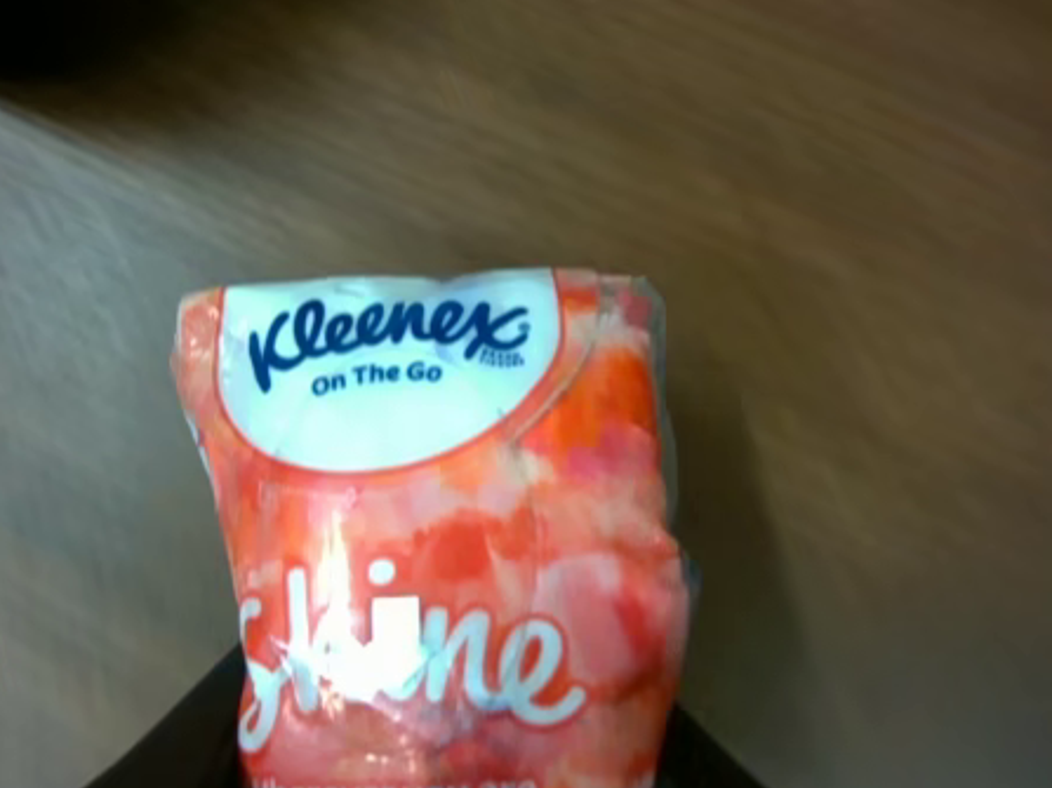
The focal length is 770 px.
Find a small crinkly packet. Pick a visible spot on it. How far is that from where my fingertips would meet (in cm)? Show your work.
Where the fingertips would meet: at (431, 658), depth ~ 9.5 cm
Small crinkly packet: at (427, 415), depth ~ 7.0 cm
Ahead = object depth - fingertip depth = 7.0 - 9.5 = -2.5 cm
Right of the fingertips ~ 0.0 cm
Down from the fingertips ~ -3.2 cm
Straight-line distance = sqrt(ahead**2 + right**2 + down**2) = sqrt((-2.5)**2 + 0.0**2 + (-3.2)**2) = 4.1 cm
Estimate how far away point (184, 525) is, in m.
0.113
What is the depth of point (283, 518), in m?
0.069
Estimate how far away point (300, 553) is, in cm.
6.8
